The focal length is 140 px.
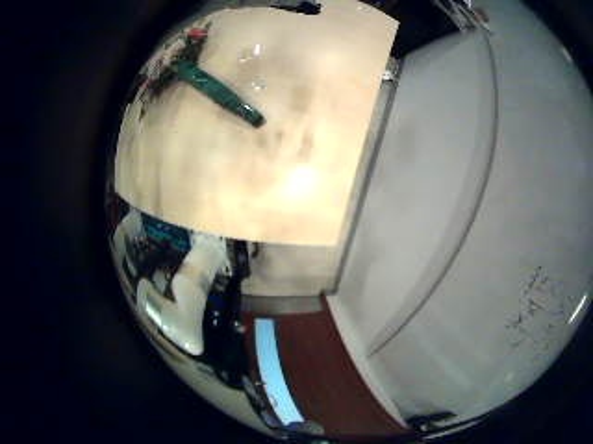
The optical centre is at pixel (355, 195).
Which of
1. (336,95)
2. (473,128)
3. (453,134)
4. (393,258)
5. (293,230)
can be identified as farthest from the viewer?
(393,258)

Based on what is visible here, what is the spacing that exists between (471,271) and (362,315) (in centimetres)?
94.9

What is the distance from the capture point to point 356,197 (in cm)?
116.8

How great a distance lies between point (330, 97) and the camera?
264mm

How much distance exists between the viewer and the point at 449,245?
49.8 centimetres

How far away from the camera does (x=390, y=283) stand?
2.443ft

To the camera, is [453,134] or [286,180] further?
[453,134]

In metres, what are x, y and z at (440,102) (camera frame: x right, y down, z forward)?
(0.454, -0.506, 0.589)

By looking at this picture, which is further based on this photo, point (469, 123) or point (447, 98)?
point (447, 98)

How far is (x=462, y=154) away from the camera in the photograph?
1.618ft

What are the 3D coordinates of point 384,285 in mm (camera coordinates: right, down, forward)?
(180, 578, 782)

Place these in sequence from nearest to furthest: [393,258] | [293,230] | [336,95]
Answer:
1. [336,95]
2. [293,230]
3. [393,258]

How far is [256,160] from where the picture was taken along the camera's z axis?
0.243 m

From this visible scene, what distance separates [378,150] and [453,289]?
3.171ft

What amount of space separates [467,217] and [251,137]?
2.367 feet

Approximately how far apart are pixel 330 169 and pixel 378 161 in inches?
29.09

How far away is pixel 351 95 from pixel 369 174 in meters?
0.816

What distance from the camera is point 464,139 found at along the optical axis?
0.484 m

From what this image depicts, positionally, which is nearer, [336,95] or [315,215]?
[336,95]

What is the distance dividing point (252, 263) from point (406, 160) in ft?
4.748

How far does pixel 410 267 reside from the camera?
2.125ft

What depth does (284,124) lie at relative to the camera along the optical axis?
0.808 ft

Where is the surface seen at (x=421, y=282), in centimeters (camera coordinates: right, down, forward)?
(31.9, 42.4, 57.1)
